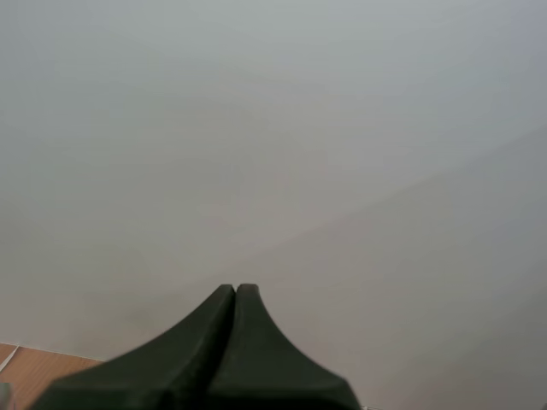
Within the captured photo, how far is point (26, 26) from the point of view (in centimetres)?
31.4

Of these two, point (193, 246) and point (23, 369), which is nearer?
point (193, 246)

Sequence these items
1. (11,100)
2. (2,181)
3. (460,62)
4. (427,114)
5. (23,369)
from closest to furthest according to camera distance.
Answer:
(460,62)
(427,114)
(11,100)
(2,181)
(23,369)

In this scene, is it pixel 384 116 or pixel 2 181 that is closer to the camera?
pixel 384 116

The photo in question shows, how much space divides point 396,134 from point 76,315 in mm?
548

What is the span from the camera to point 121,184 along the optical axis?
1.287 feet

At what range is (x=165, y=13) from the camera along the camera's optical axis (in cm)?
29.4

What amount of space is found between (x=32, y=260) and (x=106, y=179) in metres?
0.21

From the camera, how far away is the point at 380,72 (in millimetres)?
299

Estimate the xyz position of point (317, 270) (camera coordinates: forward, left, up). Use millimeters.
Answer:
(424, -53, -79)

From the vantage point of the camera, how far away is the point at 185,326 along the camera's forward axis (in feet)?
0.26

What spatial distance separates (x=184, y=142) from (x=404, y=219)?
0.26 metres

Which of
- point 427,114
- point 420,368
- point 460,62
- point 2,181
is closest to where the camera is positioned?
point 460,62

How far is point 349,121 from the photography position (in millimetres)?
325

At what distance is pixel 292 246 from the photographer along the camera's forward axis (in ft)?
1.34

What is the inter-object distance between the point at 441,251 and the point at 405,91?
0.19 meters

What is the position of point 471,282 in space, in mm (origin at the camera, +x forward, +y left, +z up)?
(404, -241, -91)

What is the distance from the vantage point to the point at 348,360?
1.656 feet

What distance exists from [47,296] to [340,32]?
0.56 meters

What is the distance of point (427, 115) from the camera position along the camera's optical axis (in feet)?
1.03

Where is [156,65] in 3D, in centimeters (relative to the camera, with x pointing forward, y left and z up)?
(31.7, 11.5, 13.8)

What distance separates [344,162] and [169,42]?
0.21 m

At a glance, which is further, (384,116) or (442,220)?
(442,220)
